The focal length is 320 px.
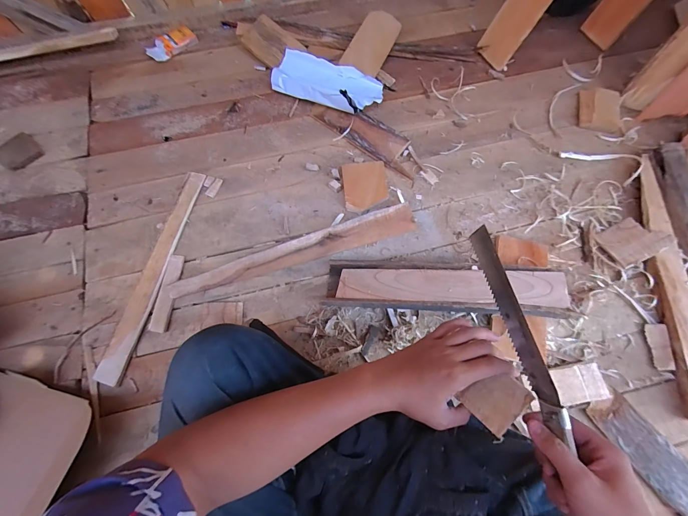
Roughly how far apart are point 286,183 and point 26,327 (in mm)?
584

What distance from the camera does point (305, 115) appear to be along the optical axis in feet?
2.474

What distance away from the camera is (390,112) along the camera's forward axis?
0.765 m

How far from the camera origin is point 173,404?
0.366m

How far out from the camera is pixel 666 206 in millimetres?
636

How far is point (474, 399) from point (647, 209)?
594mm

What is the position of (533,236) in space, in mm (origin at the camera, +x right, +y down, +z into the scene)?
(390, -44, 650)

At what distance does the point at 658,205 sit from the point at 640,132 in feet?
0.756

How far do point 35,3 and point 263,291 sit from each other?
87.9cm

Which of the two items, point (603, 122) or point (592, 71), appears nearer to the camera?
point (603, 122)

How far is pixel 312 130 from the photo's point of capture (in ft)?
2.434

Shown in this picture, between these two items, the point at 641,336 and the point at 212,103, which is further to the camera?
the point at 212,103

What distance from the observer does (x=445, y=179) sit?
2.280 ft

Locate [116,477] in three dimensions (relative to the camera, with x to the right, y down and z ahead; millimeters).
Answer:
(-182, 176, 253)

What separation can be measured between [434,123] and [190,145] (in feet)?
1.891

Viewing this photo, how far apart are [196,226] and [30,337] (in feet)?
1.225

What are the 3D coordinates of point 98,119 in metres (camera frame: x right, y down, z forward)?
(-0.583, -0.329, 0.749)

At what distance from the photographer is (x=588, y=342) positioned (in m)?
0.574

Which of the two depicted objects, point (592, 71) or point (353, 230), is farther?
point (592, 71)

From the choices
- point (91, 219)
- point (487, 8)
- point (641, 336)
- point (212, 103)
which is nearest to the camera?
point (641, 336)

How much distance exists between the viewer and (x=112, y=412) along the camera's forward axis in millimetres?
564

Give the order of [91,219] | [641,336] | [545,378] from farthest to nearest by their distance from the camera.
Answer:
[91,219] > [641,336] > [545,378]

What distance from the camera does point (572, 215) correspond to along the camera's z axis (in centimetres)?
65.9
